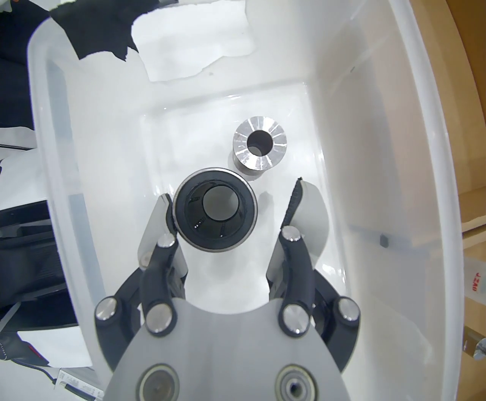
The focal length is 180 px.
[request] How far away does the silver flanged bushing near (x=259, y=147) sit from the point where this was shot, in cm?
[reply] 13.2cm
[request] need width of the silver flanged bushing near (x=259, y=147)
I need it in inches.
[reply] 1.5in
